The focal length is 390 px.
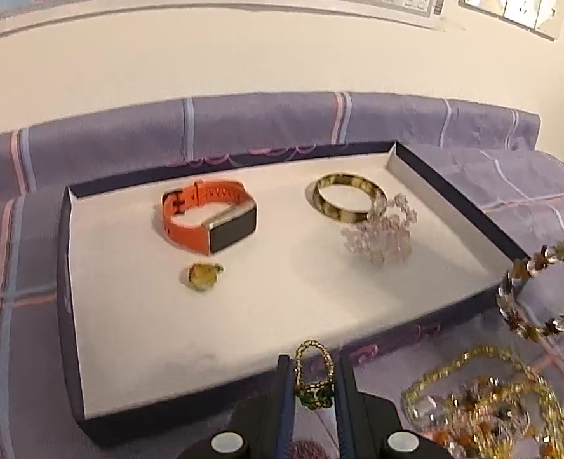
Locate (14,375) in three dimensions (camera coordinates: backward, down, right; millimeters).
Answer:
(-165, 74, -148)

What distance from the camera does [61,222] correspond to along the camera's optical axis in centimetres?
22.7

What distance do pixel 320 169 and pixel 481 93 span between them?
34.8cm

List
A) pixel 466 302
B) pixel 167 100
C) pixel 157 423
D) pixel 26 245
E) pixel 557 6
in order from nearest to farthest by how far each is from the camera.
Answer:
pixel 157 423, pixel 466 302, pixel 26 245, pixel 167 100, pixel 557 6

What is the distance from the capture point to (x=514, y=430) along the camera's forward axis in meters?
0.168

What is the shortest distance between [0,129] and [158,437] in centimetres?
32.2

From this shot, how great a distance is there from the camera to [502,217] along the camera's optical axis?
336 mm

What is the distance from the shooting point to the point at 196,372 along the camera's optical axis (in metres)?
0.187

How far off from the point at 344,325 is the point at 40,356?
0.177 m

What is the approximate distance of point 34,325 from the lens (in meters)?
0.194

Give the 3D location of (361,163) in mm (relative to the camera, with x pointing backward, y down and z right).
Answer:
(-361, -63, 74)

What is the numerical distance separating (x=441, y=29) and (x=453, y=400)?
437 mm

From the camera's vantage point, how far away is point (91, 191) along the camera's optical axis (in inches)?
10.50

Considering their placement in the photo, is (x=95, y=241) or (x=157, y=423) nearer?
(x=157, y=423)

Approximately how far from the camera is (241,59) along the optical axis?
365 mm

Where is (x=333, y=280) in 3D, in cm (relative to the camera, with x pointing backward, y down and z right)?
(-24.9, 3.2, 3.3)

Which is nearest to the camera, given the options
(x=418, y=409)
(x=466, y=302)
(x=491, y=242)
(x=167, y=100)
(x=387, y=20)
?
(x=418, y=409)

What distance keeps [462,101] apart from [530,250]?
28.3 centimetres

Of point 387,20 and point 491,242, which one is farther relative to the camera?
point 387,20

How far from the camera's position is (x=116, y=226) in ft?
0.877

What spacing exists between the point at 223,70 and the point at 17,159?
0.217 meters

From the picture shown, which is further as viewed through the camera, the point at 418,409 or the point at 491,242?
the point at 491,242

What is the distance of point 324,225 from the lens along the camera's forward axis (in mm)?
293
